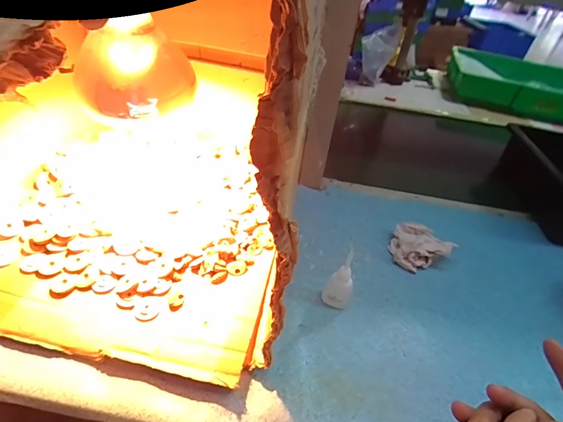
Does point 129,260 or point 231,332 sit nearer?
point 231,332

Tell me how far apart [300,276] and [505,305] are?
11.05 inches

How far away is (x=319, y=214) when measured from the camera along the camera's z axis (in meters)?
0.531

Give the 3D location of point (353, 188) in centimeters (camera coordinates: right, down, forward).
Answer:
(13.3, -4.3, 59.8)

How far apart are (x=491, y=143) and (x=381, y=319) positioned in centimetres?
60.7

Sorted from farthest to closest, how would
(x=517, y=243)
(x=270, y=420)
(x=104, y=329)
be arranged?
(x=517, y=243)
(x=104, y=329)
(x=270, y=420)

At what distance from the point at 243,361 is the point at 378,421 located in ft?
0.482

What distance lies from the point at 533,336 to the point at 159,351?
0.450m

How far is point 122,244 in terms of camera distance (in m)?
0.409

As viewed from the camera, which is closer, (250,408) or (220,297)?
(250,408)

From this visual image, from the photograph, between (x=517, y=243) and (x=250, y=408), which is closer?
(x=250, y=408)

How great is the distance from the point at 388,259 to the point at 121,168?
0.430 meters

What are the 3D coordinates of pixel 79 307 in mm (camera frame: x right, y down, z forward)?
(-226, 108, 359)

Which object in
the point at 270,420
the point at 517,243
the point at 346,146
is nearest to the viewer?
the point at 270,420

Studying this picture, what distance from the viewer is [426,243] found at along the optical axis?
45.2cm

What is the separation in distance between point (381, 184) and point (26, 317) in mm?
997

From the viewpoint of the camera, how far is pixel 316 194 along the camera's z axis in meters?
0.566

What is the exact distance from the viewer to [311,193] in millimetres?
562

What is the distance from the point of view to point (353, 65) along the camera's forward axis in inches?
39.65

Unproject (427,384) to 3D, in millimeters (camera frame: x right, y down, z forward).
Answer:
(160, 190, 352)

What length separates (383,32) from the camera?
34.73 inches

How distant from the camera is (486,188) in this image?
0.871m

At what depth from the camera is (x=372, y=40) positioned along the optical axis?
875 mm
